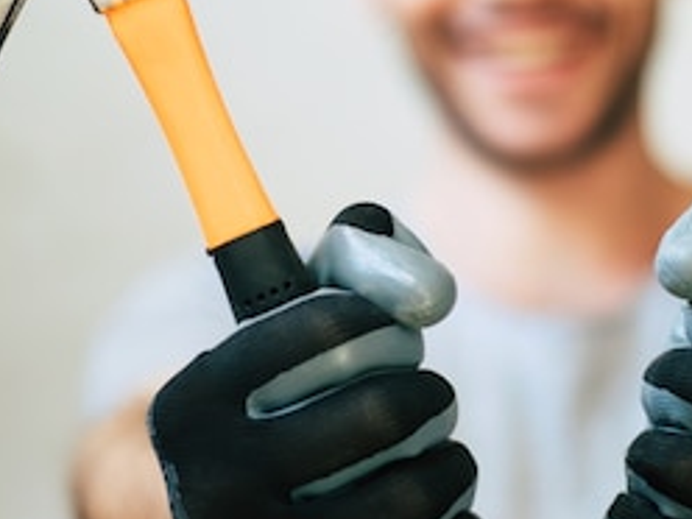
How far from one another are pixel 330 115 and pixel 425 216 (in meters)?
0.12

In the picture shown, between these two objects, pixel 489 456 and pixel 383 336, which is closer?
pixel 383 336

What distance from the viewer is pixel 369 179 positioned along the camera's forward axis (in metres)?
1.24

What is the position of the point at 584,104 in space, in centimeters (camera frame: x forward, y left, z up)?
(114, -18, 12)

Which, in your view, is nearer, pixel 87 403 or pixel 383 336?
pixel 383 336

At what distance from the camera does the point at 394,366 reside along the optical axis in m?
0.58

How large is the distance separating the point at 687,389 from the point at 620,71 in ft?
2.05

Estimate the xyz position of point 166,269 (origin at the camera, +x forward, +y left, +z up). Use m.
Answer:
(1.29, 0.15, -0.01)

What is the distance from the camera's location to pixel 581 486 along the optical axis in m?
1.13

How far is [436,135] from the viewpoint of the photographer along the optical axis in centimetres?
122

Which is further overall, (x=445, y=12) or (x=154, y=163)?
(x=154, y=163)

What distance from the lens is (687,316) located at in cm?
57

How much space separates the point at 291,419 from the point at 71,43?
781mm

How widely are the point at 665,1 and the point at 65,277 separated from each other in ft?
1.84

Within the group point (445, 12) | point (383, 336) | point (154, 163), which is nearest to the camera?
point (383, 336)

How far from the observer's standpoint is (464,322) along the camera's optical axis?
1163 millimetres

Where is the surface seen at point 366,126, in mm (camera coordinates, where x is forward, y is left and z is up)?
(1243, -18, 110)

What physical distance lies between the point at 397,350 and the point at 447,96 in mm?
613

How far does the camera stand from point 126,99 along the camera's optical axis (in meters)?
1.29

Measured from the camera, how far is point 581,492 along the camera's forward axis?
113 centimetres

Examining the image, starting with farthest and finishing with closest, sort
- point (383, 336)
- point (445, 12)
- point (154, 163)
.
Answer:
point (154, 163), point (445, 12), point (383, 336)

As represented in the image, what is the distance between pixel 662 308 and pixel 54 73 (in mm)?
544

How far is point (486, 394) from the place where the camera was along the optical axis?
1151 mm
